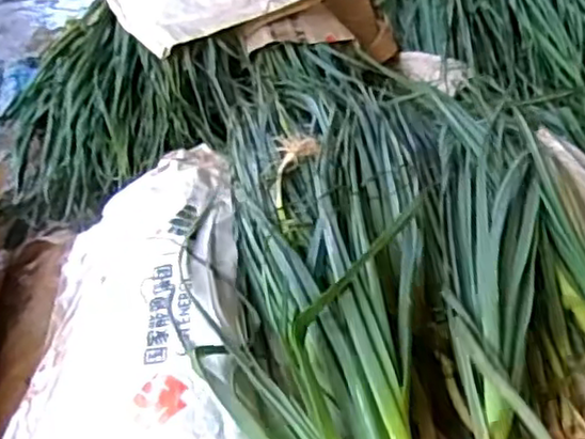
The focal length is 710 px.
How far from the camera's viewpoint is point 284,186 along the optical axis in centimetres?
82.6

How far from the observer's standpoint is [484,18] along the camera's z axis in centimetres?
133.3

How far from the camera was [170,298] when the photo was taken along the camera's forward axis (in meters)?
0.744

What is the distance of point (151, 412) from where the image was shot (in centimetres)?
63.4

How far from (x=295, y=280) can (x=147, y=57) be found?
0.702 meters

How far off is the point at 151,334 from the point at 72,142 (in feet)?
2.278

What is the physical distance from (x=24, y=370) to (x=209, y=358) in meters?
0.265

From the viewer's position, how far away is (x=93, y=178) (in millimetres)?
1243

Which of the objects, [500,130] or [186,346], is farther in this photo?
[500,130]

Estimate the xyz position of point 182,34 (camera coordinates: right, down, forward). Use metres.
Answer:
(-0.181, -0.306, 1.202)

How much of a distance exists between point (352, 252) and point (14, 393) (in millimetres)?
393

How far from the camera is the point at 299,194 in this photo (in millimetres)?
816

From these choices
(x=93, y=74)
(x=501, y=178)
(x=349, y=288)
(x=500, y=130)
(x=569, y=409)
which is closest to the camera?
(x=569, y=409)

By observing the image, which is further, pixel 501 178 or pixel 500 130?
pixel 500 130

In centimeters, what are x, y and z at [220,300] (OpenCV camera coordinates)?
(-7.2, 8.2, 72.9)

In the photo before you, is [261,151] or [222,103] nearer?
[261,151]

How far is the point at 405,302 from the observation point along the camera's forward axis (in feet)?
2.021

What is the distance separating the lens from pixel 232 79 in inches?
48.65

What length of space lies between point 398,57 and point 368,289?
2.901ft

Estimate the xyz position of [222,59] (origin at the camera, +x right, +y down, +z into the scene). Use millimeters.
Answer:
(-118, -274, 1236)

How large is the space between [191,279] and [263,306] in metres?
0.085

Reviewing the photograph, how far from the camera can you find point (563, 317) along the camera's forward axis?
62.5 centimetres

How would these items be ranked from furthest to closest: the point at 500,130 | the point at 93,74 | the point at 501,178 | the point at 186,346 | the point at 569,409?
the point at 93,74, the point at 500,130, the point at 501,178, the point at 186,346, the point at 569,409
